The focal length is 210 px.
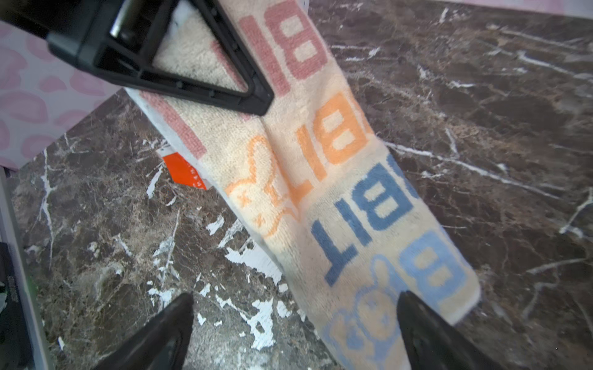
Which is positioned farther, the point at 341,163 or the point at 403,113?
the point at 403,113

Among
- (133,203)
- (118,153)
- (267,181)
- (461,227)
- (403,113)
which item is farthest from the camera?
(118,153)

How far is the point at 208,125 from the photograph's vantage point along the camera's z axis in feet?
0.372

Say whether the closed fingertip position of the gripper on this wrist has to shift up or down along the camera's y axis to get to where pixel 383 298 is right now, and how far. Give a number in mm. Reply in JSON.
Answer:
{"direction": "down", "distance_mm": 30}

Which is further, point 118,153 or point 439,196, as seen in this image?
point 118,153

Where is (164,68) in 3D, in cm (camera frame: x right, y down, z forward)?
(-6.3, -5.3, 10.0)

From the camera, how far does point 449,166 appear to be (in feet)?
0.730

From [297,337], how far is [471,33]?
0.439 metres

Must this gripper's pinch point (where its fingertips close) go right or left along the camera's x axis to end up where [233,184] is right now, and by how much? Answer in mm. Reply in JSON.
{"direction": "left", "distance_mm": 35}

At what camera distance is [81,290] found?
24.8 centimetres

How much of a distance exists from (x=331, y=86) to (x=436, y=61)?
25.1 cm

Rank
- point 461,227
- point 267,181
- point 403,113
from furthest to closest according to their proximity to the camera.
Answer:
point 403,113 > point 461,227 > point 267,181

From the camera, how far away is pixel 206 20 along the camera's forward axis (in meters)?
0.100

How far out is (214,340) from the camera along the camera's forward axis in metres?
0.194

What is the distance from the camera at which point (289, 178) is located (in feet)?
0.472

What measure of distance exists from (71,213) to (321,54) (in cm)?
40.8

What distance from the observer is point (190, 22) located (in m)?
0.099

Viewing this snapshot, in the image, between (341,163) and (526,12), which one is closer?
(341,163)

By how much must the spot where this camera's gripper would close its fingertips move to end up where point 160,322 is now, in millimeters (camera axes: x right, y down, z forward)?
(-48, -4, -19)

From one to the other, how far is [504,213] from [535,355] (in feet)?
0.336

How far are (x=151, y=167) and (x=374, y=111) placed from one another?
0.333m

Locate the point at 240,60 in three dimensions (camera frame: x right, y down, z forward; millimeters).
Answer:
(-29, -63, 112)

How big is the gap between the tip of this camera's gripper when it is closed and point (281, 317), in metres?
0.117

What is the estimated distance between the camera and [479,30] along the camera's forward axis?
0.303 m

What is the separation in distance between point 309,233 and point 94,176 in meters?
0.386

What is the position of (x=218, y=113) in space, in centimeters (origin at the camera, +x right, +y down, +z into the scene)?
(-4.3, -3.8, 11.5)

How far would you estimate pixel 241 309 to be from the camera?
0.202 m
